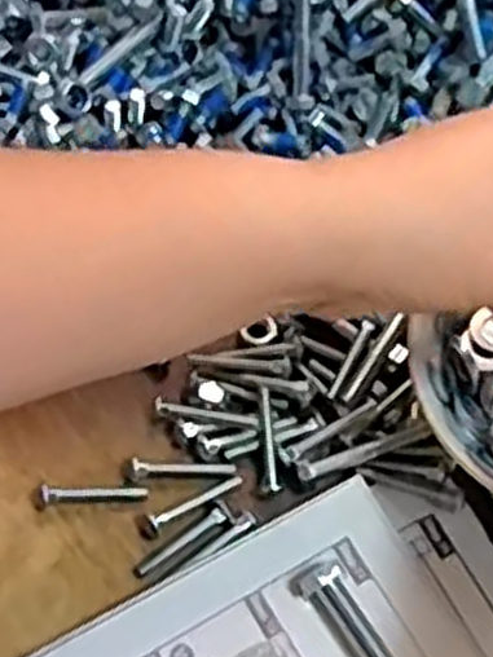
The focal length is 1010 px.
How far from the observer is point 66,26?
48.8cm

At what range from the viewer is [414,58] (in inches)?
18.15

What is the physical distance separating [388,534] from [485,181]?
15.9cm

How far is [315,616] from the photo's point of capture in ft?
1.213

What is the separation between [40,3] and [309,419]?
24.3 centimetres

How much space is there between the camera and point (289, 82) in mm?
470

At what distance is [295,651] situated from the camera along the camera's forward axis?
36.4cm

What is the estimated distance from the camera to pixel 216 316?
295 mm

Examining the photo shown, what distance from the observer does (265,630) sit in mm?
364

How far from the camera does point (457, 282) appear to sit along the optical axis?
0.966 feet

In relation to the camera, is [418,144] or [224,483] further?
[224,483]

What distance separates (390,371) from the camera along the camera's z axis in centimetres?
42.1

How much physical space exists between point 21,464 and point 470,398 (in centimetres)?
17.5

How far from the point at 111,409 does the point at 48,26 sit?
19.7cm

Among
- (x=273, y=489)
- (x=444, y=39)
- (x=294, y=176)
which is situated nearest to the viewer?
(x=294, y=176)

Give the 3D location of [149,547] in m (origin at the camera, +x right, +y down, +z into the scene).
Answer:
(-0.038, 0.085, 0.385)

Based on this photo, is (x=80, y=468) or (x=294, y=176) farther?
(x=80, y=468)

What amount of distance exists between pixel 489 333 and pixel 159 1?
21.9cm

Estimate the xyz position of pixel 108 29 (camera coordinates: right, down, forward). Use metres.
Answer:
(-0.066, -0.139, 0.482)

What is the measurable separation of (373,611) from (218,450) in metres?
0.085

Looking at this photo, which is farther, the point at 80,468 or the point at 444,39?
the point at 444,39

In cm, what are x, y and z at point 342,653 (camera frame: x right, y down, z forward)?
(3.5, 11.9, 36.6)

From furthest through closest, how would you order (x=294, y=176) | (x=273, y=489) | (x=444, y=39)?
(x=444, y=39)
(x=273, y=489)
(x=294, y=176)
